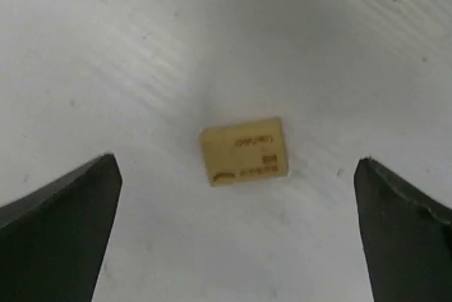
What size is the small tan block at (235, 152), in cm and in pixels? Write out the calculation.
Physical size ~ 3.3 cm
Edge pixels: (203, 158), (285, 145)
Size in pixels = sqrt((285 - 203)**2 + (158 - 145)**2) = 83 px
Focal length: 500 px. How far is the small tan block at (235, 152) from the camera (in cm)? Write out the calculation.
Distance from the camera = focal length * physical size / size in pixels = 500 * 3.3 / 83 = 19.9 cm
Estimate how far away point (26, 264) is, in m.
0.09
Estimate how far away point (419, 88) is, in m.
0.20
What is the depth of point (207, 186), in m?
0.21
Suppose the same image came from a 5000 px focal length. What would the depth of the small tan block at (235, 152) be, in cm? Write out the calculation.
Distance from the camera = focal length * physical size / size in pixels = 5000 * 3.3 / 83 = 198.8 cm
